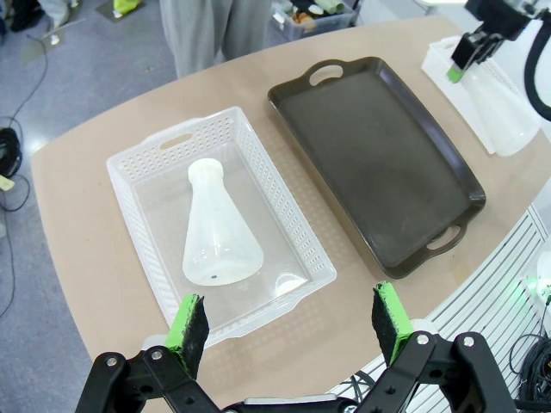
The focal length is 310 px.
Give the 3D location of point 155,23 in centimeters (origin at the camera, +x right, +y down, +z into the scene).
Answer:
(-80.5, -125.1, 172.4)

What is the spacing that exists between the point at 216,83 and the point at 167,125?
0.417 feet

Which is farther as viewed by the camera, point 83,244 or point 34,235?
point 34,235

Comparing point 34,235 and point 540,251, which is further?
point 34,235

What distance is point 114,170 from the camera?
1.287 feet

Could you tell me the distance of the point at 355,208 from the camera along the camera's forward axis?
49.5 cm

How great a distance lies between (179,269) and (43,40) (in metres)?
2.446

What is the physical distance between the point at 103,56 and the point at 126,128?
1.623 meters

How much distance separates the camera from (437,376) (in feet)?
0.286

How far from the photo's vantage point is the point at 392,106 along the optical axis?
580mm

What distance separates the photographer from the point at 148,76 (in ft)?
5.159

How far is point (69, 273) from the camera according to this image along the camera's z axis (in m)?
0.407

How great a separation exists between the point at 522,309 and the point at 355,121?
2.184ft

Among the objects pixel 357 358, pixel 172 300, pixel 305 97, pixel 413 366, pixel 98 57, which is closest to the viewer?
pixel 413 366

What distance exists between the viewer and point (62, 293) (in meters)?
1.167

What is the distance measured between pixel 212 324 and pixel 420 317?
0.327 m

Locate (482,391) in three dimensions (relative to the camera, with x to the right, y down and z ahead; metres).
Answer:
(0.059, 0.052, 0.064)

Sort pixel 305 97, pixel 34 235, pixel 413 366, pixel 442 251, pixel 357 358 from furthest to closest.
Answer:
pixel 34 235 > pixel 305 97 > pixel 442 251 > pixel 357 358 > pixel 413 366

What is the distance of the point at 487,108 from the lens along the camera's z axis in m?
0.384

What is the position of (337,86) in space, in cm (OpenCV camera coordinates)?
(12.2, -24.6, 57.8)

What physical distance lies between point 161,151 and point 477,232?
22.77 inches

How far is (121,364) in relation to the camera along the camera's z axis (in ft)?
0.280
